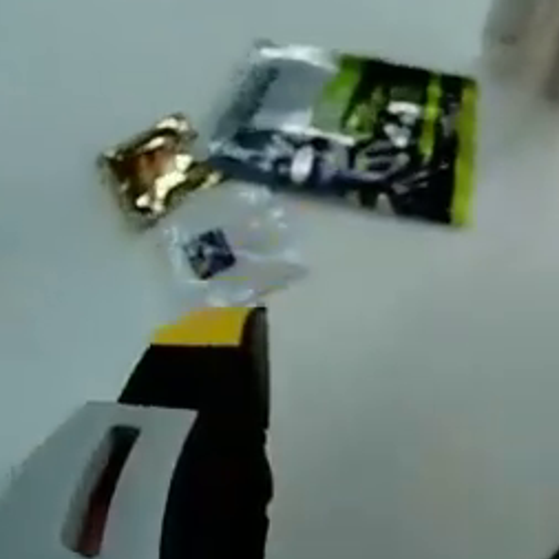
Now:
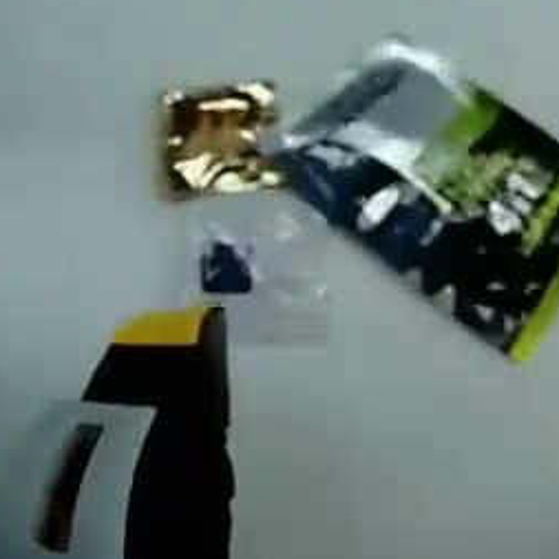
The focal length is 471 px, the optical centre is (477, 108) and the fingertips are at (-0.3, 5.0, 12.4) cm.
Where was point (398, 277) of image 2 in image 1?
[342, 203]
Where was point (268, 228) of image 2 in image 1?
[228, 213]
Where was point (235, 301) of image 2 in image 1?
[227, 276]
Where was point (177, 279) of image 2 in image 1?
[173, 284]
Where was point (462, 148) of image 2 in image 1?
[346, 100]
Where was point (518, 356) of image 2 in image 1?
[458, 222]
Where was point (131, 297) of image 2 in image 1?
[141, 316]
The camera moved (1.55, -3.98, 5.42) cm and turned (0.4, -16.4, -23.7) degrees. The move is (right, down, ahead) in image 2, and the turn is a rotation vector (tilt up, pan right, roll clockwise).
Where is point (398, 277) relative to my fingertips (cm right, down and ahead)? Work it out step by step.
Same point in image 1: (342, 203)
Lens distortion: too large to triangulate
Depth by eye: about 19.0 cm
Right of the camera: about -3.4 cm
Down from the camera: about 7.2 cm
From the fingertips = (right, down, depth) - fingertips = (-3.4, 7.2, 19.0) - (-0.3, 5.0, 12.4) = (-3.1, 2.2, 6.6) cm
Between the fingers? no
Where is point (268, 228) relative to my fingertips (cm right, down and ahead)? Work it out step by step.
Same point in image 1: (228, 213)
Lens distortion: too large to triangulate
Depth by eye: about 18.4 cm
Right of the camera: about -9.0 cm
Down from the camera: about 5.2 cm
From the fingertips = (right, down, depth) - fingertips = (-9.0, 5.2, 18.4) - (-0.3, 5.0, 12.4) = (-8.7, 0.2, 6.0) cm
Between the fingers? no
